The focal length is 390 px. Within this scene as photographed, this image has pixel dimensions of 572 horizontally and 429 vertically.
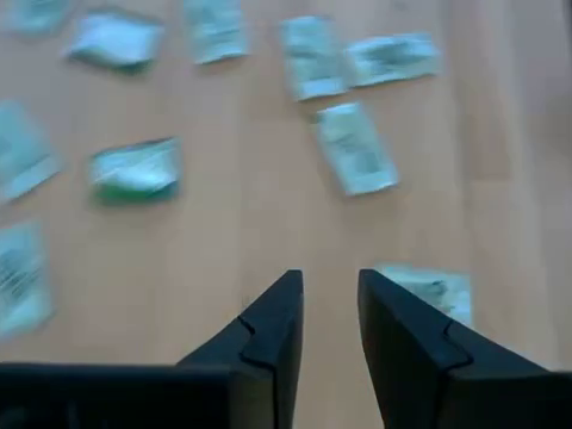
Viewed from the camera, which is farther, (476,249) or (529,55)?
(529,55)

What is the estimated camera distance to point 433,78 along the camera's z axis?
262 millimetres

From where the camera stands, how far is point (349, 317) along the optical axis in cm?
22.7

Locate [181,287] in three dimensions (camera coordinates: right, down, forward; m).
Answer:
(-0.062, 0.043, 0.226)

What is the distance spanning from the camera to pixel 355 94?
0.843 feet

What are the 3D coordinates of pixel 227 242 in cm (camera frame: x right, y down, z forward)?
(-3.6, 1.7, 23.3)

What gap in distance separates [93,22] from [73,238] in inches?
5.82

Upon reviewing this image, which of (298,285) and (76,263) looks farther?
(76,263)

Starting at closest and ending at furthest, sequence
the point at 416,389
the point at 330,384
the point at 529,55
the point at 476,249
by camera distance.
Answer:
the point at 416,389
the point at 330,384
the point at 476,249
the point at 529,55

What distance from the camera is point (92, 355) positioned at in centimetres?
21.6

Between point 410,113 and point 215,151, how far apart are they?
131 millimetres

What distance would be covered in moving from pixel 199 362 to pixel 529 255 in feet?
0.81

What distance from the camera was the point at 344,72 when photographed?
25.9cm

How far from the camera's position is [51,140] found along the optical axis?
242 mm

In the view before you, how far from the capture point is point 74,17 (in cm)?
26.0

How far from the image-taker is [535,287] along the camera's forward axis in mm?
236

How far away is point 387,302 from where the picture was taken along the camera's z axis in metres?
0.08

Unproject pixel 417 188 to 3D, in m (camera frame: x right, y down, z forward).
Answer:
(0.083, -0.016, 0.245)

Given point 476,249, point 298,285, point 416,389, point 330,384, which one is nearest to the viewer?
point 416,389

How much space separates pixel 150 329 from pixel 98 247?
0.06 m

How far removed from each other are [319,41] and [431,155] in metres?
0.11

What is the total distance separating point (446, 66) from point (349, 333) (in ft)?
0.62

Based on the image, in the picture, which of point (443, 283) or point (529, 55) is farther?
point (529, 55)
